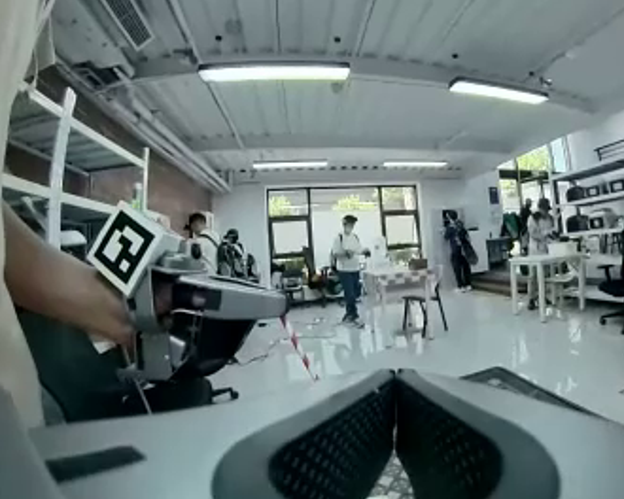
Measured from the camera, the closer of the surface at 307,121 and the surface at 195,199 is the surface at 307,121.
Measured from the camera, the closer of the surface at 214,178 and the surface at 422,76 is the surface at 422,76.
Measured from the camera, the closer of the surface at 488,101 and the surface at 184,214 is the surface at 488,101.
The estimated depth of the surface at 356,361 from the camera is 2.60 metres.
